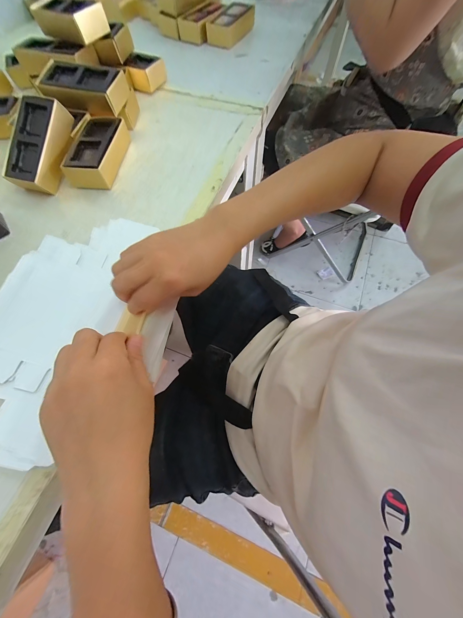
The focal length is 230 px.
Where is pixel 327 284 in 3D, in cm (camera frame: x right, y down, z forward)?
(44.6, -11.3, 107.4)

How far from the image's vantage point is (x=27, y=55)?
370mm

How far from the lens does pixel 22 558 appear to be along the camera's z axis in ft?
0.59

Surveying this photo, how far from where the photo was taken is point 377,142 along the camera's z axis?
9.67 inches

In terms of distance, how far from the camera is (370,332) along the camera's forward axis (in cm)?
20.2

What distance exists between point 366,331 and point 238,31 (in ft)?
2.25

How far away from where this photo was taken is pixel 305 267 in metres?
1.10

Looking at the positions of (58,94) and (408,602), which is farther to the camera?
(58,94)

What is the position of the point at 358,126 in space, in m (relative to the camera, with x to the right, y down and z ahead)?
(0.337, -0.485, 0.616)

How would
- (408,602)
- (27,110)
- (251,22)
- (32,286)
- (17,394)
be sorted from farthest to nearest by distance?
(251,22), (27,110), (32,286), (17,394), (408,602)

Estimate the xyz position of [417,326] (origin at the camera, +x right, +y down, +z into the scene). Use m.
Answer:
(0.141, 0.013, 0.175)

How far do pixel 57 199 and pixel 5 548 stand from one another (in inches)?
14.94

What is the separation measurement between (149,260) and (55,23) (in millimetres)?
486

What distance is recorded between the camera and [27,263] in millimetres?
262

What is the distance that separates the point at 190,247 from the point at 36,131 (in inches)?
12.42

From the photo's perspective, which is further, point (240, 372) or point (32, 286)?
point (240, 372)

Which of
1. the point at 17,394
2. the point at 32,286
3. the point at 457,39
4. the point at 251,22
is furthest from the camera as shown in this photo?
the point at 251,22

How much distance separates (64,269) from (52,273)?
0.040 ft

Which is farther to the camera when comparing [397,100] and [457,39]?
[397,100]

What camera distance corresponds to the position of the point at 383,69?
21.47 inches

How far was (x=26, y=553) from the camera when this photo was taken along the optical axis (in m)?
0.18

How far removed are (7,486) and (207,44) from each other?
31.10 inches

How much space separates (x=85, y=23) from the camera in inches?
13.67
